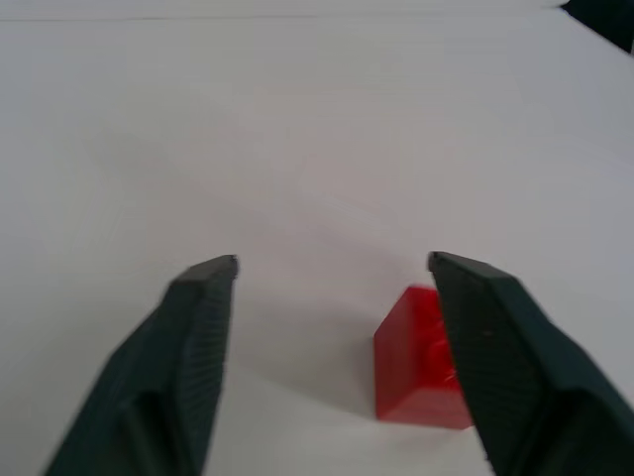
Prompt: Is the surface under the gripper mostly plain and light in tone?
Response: Yes, it is.

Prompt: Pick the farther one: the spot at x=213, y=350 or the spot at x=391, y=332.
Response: The spot at x=391, y=332, it's more distant.

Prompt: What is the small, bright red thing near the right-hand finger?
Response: A toy block or brick

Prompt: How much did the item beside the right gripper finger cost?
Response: The photo doesn't show what it cost, so I can't tell.

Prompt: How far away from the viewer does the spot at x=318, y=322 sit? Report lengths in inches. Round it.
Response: 5 inches.

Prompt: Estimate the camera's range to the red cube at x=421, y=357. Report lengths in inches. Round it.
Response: Roughly 4 inches.

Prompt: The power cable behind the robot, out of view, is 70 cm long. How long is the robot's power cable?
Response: 70 cm

